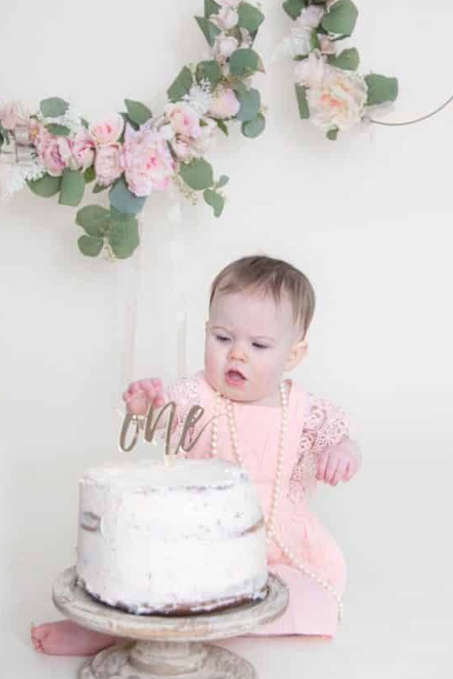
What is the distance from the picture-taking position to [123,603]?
5.90 feet

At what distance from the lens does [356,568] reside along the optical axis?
8.81ft

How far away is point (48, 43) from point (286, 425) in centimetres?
132

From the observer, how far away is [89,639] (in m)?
2.06

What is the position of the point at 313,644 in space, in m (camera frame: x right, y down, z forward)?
(0.16, 0.57, 2.19)

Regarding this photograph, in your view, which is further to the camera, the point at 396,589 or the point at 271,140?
the point at 271,140

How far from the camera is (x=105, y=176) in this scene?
2.79 metres

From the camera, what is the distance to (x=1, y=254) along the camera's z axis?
10.1 ft

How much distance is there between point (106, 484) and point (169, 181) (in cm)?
116

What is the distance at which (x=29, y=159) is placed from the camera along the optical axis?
2.78m

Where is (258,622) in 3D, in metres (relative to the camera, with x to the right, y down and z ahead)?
(0.05, 0.43, 1.79)

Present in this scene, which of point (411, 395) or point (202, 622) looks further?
point (411, 395)

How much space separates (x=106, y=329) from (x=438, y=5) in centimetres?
127

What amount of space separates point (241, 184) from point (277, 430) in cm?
101

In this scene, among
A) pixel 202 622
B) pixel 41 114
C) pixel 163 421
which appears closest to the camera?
pixel 202 622

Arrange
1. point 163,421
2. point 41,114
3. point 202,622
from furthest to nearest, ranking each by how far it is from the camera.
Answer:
point 41,114
point 163,421
point 202,622

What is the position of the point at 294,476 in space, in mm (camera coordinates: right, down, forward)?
(139, 280, 2404)

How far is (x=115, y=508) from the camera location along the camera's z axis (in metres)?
1.82

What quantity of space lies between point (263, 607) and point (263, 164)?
1594mm

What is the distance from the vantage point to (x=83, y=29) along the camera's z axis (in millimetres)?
3080

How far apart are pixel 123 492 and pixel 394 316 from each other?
1.61 meters

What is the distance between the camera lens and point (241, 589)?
1839 millimetres

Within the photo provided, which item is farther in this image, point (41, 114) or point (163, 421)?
point (41, 114)
